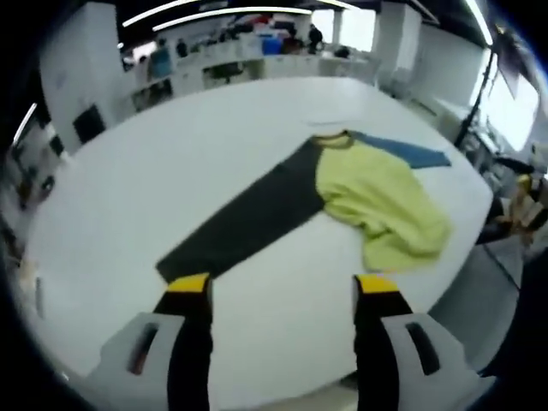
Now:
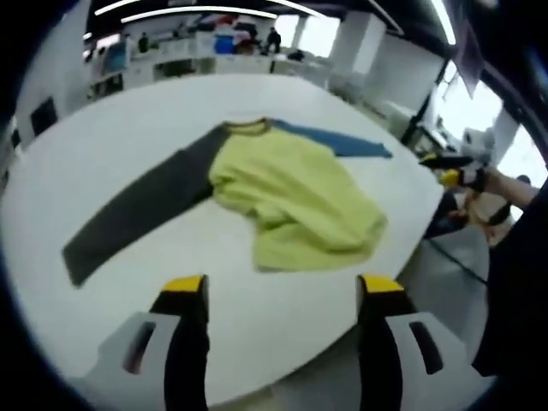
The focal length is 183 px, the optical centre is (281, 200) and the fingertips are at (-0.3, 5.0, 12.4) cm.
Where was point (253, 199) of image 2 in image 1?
[361, 214]
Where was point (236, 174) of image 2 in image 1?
[341, 190]
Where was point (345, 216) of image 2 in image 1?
[423, 225]
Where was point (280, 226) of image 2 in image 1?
[381, 236]
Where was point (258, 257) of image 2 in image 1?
[367, 262]
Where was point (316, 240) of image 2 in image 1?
[405, 246]
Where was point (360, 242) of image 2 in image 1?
[433, 248]
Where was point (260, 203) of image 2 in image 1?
[367, 217]
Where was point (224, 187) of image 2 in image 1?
[333, 202]
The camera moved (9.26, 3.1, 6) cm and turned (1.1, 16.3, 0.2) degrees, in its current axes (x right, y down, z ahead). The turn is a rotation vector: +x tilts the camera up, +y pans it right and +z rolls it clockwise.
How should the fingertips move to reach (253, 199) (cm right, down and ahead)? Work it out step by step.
Same point in image 1: (361, 214)
Lens distortion: too large to triangulate
Estimated depth ≈ 27.2 cm
Right of the camera = (x - centre x) × depth / focal length = (253 - 281) × 27.2 / 183 = -4.2 cm
Down from the camera = (y - centre y) × depth / focal length = (199 - 200) × 27.2 / 183 = -0.1 cm
From the fingertips = (right, down, depth) - fingertips = (-4.2, -0.1, 27.2) - (-0.3, 5.0, 12.4) = (-3.9, -5.1, 14.8) cm
Is that point where the fingertips would close? no
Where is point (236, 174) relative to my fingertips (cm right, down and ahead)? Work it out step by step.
Same point in image 1: (341, 190)
Lens distortion: too large to triangulate
Estimated depth ≈ 30.7 cm
Right of the camera ≈ -7.7 cm
Down from the camera ≈ -4.6 cm
From the fingertips = (right, down, depth) - fingertips = (-7.7, -4.6, 30.7) - (-0.3, 5.0, 12.4) = (-7.4, -9.6, 18.3) cm
Is that point where the fingertips would close? no
